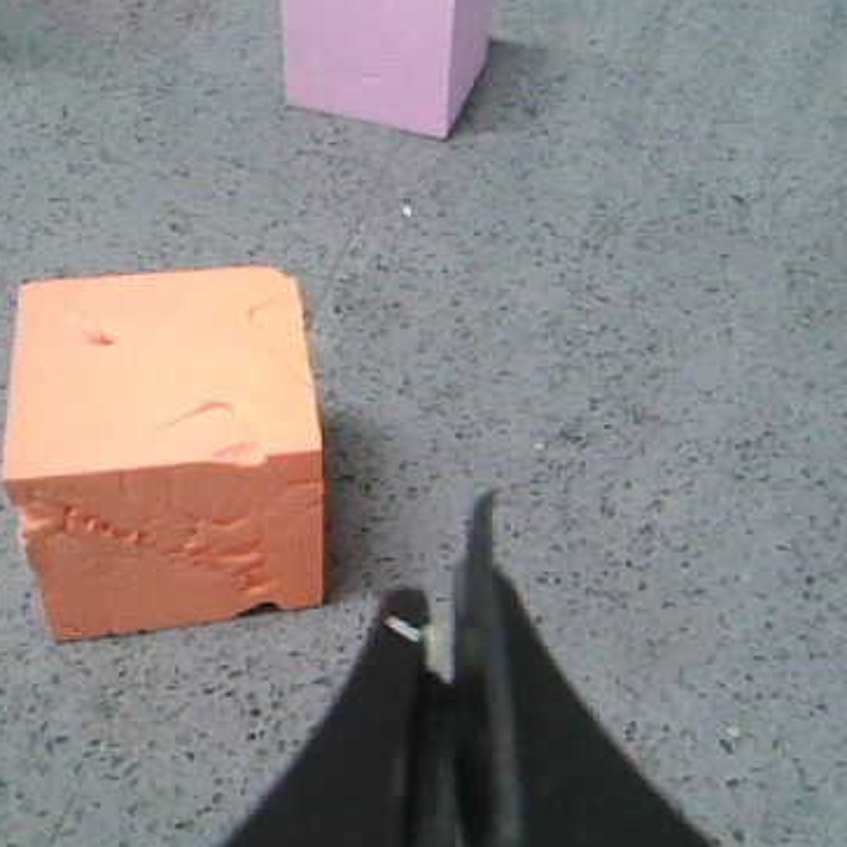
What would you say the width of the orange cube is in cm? 6.3
